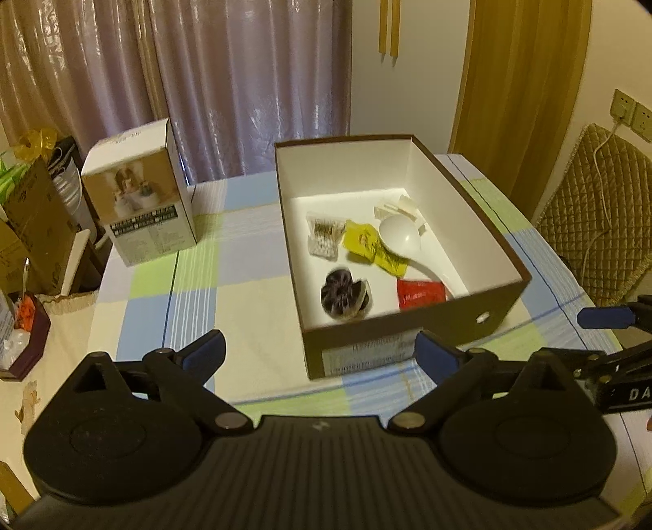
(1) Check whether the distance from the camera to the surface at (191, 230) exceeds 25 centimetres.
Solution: yep
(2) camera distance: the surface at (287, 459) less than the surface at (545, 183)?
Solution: yep
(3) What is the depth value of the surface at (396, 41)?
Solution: 73.4 centimetres
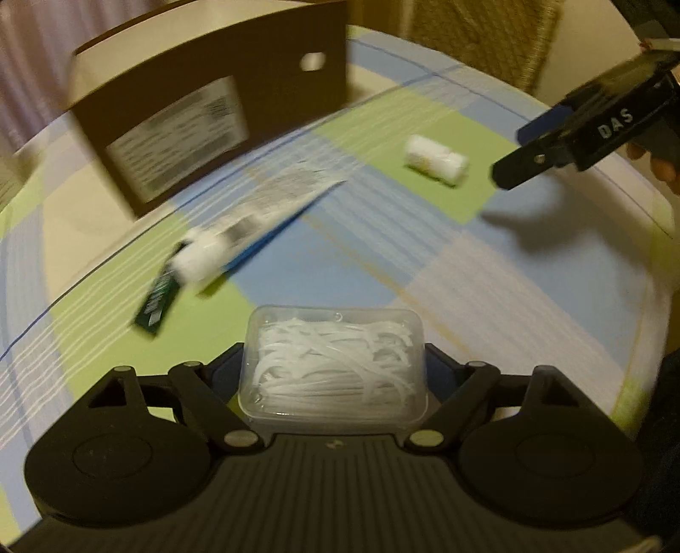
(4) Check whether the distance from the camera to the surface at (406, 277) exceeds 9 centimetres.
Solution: yep
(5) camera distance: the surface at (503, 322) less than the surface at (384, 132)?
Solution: yep
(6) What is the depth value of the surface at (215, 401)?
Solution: 7.5 centimetres
